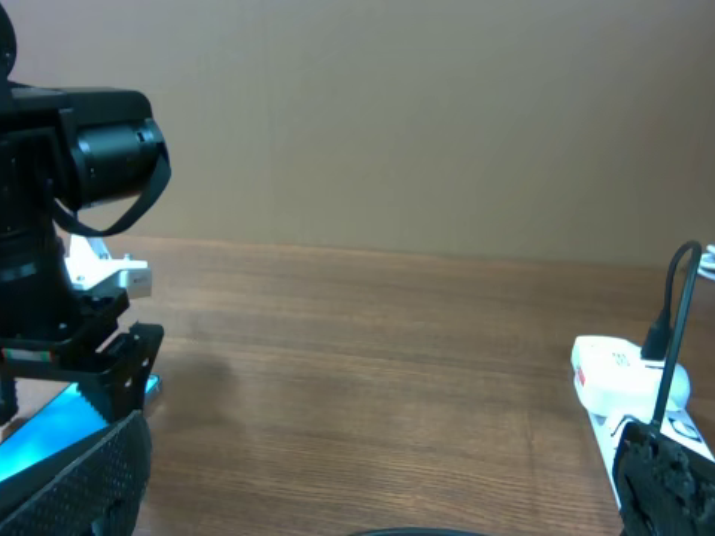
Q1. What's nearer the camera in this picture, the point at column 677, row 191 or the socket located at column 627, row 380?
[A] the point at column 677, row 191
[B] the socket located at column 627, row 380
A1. [B] the socket located at column 627, row 380

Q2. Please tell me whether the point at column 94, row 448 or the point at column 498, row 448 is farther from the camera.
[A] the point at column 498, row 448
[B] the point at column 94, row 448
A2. [A] the point at column 498, row 448

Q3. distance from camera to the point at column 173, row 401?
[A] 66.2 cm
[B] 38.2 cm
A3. [B] 38.2 cm

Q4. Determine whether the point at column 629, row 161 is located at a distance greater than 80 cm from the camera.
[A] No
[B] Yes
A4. [A] No

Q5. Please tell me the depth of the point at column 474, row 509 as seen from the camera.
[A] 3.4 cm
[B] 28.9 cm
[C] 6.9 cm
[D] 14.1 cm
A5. [B] 28.9 cm

